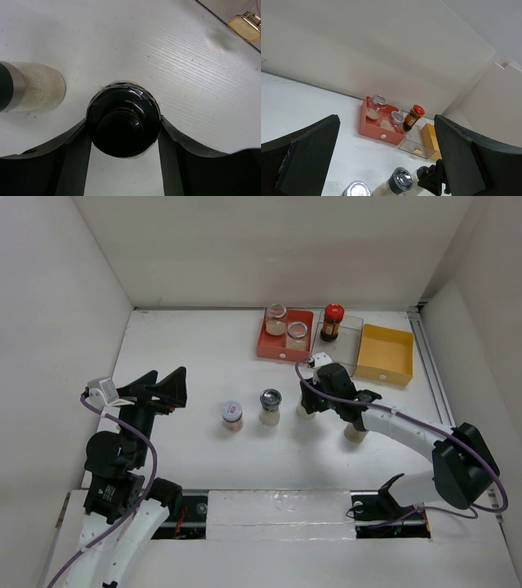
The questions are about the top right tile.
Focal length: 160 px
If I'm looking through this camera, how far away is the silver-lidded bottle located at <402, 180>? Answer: approximately 41.2 centimetres
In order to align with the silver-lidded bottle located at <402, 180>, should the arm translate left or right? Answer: right
